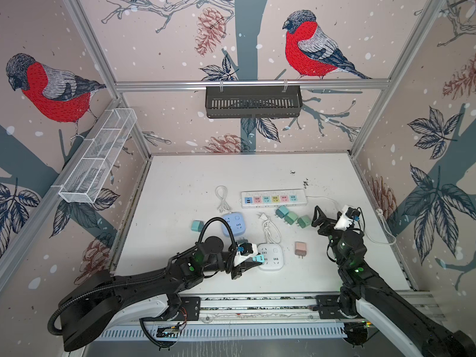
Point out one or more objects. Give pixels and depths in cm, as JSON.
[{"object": "aluminium front rail", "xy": [238, 309], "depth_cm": 76.1}, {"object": "white cable of blue cube", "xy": [221, 191], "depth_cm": 106.5}, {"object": "dark teal charger plug", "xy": [282, 211], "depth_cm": 96.9}, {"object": "white multicolour power strip", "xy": [274, 198], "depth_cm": 100.6}]
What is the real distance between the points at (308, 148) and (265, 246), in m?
0.66
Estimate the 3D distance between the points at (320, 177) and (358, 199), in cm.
19.8
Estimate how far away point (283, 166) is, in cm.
118.6
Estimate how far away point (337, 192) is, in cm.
105.9
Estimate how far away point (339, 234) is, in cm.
71.2
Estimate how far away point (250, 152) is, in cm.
127.5
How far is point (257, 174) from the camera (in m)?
1.14
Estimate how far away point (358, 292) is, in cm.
60.9
